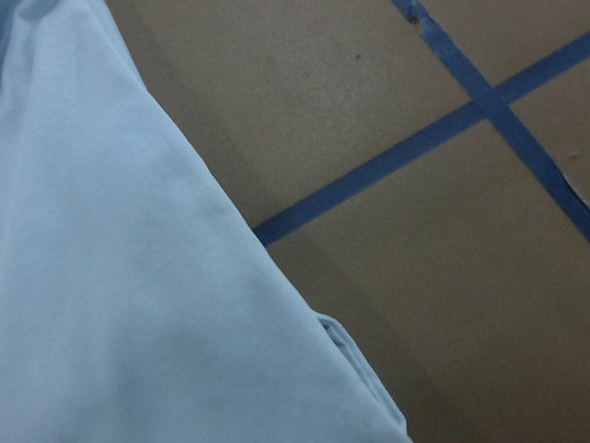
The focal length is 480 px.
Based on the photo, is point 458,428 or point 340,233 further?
point 340,233

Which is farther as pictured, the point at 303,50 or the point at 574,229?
the point at 303,50

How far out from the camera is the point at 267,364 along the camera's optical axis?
18.4 centimetres

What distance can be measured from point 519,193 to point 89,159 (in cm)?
18.6

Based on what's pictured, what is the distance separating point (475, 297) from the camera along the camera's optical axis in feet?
0.599

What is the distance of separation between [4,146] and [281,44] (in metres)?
0.145

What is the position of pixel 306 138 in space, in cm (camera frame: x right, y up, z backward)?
(0.5, 3.7, -21.5)

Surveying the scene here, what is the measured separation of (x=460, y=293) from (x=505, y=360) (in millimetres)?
28

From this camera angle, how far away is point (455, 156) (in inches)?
7.87

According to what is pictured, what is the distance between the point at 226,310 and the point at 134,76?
12.3 cm

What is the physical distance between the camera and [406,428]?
6.70 inches

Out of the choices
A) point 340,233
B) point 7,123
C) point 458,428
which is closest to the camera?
point 458,428

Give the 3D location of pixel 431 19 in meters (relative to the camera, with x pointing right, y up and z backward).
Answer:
(0.063, 0.093, -0.221)

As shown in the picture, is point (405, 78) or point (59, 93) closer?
point (405, 78)

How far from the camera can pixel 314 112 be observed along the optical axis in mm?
218

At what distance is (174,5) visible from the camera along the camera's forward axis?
25.1 centimetres

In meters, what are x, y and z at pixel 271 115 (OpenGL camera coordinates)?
(-0.011, 0.049, -0.221)

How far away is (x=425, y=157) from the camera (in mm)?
202

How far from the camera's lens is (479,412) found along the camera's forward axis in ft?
0.562

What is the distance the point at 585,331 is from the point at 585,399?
2.3cm

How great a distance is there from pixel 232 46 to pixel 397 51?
0.264 feet

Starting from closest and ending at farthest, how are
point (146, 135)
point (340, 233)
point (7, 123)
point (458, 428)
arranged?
point (458, 428)
point (340, 233)
point (146, 135)
point (7, 123)

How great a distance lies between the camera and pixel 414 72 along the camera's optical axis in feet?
0.704
